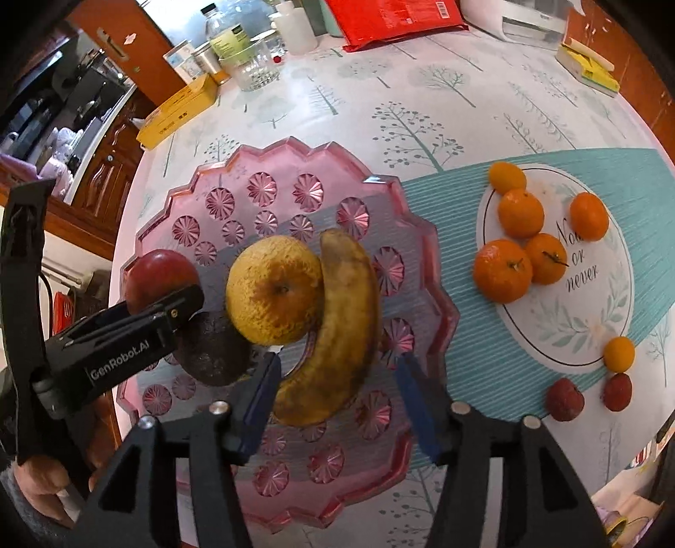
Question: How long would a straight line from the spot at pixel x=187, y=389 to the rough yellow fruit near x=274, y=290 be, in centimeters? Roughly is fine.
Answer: 14

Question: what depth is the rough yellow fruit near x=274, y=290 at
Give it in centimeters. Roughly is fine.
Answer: 14

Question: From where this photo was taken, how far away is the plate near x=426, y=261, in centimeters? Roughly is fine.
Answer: 12

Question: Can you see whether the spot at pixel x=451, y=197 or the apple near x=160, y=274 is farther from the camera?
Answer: spot at pixel x=451, y=197

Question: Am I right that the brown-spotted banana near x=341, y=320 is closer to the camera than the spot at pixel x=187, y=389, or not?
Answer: Yes

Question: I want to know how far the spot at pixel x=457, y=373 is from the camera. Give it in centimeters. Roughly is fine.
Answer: 16

